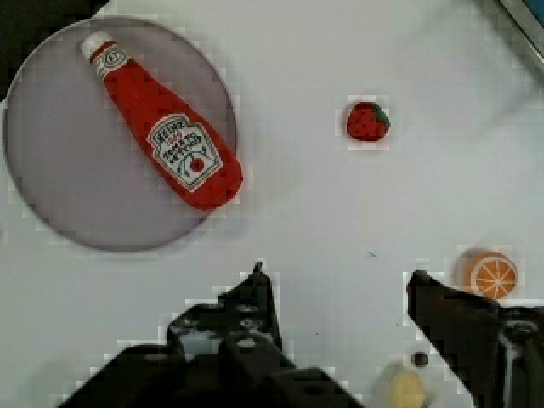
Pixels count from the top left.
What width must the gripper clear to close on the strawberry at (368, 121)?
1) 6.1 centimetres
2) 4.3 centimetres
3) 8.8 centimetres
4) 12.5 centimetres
2
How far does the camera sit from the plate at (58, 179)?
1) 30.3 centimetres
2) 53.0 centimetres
2
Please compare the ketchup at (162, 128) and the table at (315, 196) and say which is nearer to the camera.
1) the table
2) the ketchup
2
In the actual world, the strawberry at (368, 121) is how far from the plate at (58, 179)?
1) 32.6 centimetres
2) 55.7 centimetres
1
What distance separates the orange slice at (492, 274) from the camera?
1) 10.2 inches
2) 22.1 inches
2
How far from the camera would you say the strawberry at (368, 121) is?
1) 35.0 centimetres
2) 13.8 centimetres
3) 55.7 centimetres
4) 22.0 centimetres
3
